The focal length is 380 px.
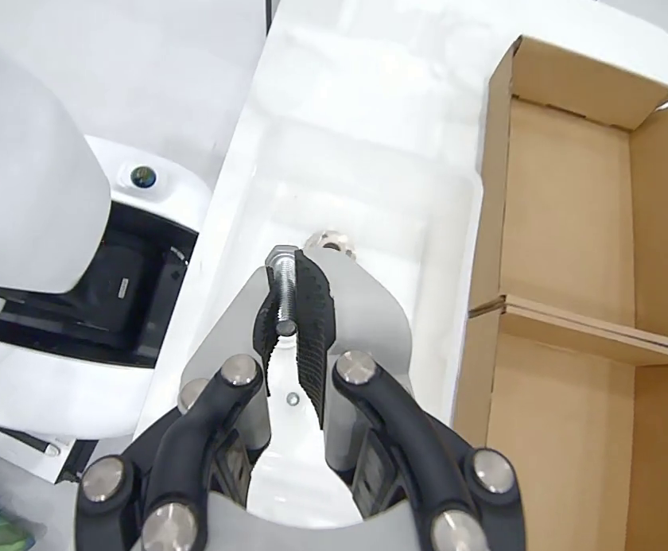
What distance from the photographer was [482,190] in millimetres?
448

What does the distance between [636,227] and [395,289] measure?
32.3cm

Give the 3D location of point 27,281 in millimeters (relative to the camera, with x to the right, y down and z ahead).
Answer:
(-284, 5, 337)

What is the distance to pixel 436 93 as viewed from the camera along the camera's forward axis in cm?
47.5

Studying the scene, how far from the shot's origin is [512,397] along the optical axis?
0.390 m

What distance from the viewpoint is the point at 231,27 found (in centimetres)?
128.6

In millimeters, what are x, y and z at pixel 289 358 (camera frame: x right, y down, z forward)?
(-47, 81, 371)

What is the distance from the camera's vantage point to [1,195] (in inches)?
10.48

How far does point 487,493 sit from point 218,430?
5.2cm

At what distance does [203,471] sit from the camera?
67 millimetres

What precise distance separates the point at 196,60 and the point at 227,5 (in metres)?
0.265

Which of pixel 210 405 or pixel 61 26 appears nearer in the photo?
pixel 210 405

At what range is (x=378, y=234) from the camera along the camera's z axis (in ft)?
1.363

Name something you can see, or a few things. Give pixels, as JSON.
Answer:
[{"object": "bolt", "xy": [281, 292]}]

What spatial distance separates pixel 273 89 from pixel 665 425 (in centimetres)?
55.5

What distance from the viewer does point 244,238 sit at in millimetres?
395

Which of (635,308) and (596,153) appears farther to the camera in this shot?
(596,153)

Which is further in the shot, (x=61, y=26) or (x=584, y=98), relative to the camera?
(x=61, y=26)
